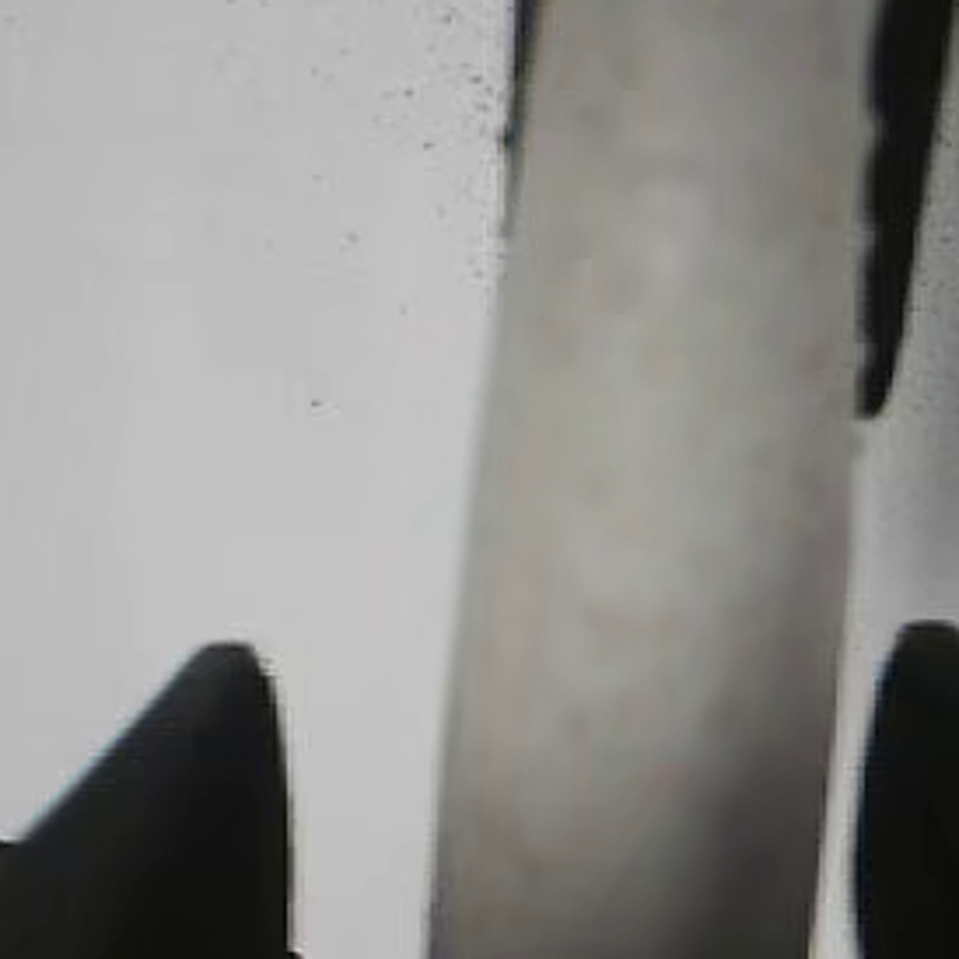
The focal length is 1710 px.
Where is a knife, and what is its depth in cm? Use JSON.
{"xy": [642, 449], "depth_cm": 6.5}
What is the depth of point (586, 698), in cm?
7.0
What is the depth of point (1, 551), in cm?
24.8
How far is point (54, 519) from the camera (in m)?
0.244
